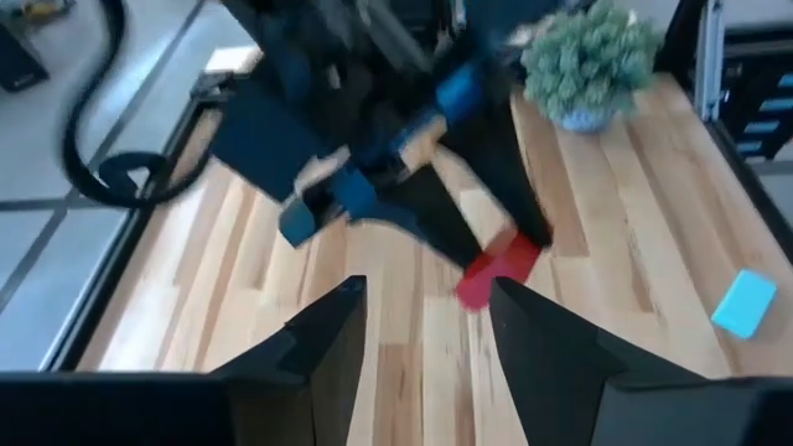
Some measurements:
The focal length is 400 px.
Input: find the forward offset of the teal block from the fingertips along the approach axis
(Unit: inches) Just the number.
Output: 8
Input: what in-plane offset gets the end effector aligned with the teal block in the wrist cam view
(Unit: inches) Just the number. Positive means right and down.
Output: (12, 5)
